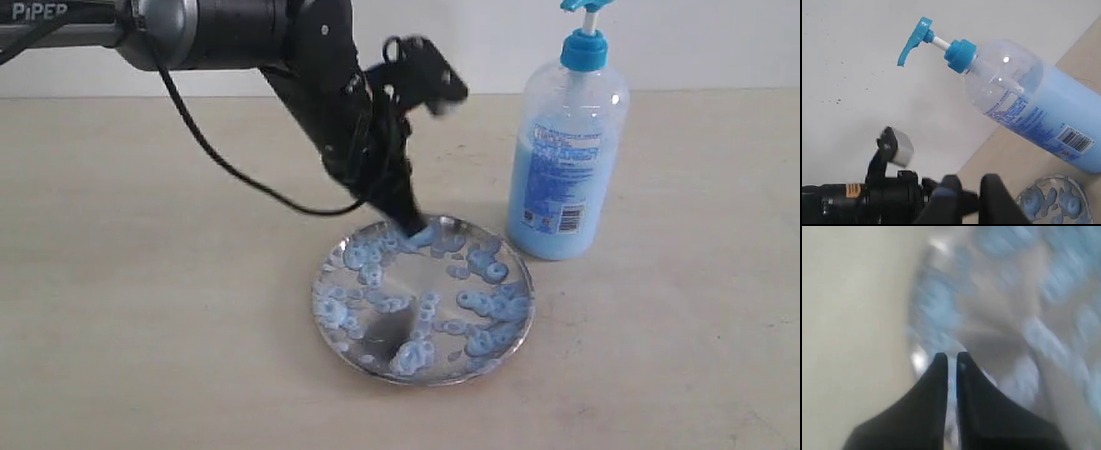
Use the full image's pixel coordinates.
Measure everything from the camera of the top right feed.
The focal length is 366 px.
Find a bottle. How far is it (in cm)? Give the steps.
Position in the image: (1054, 111)
Edges: (1000, 123), (1038, 58)
Apparent size = sqrt((1038 - 1000)^2 + (123 - 58)^2) = 75 px
Physical size ≈ 8.1 cm
Depth = focal length * physical size / apparent size = 366 * 8.1 / 75 = 39.5 cm
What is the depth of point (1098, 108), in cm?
40.1
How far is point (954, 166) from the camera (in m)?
0.83
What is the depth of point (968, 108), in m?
0.74
